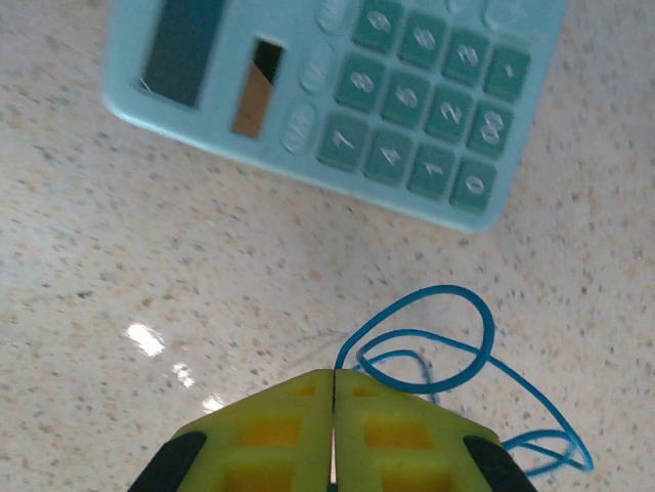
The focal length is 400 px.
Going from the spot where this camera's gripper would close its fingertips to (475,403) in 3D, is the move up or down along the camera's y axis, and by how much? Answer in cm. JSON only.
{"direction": "down", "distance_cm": 3.1}

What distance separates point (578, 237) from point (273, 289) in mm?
127

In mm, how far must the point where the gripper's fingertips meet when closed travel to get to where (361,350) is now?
71

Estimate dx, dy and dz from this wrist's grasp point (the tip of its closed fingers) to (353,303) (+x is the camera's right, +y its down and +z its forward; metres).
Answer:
(0.009, -0.010, 0.070)

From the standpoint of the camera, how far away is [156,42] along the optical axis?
0.122 metres

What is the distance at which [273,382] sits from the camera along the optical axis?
165 millimetres

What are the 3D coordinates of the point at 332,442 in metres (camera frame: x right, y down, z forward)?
(0.001, 0.032, 0.065)

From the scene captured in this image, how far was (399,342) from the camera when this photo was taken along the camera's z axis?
164 millimetres

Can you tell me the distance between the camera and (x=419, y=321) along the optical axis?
0.164 m

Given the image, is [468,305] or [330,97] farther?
[468,305]

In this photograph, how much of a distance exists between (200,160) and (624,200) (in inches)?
6.85

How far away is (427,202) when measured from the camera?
0.145 m

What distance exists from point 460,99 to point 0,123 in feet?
0.598

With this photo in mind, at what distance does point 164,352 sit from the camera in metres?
0.165

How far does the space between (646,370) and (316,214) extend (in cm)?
15.1

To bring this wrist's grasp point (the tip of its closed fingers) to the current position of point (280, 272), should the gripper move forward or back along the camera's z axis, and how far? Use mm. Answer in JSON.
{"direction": "forward", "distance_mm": 70}

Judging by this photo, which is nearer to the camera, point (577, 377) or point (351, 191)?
point (351, 191)

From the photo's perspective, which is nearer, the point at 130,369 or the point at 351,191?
the point at 351,191

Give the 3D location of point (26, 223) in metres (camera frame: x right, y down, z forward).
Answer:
(-0.124, -0.009, 0.163)

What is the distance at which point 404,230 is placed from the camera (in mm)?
162

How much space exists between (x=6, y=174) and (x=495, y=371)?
0.218 meters

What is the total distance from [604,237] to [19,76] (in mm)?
248

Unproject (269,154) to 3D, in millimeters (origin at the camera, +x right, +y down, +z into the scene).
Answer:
(-20, -31, 137)

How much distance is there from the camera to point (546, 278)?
16.3 centimetres

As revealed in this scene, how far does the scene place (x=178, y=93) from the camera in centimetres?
12.7
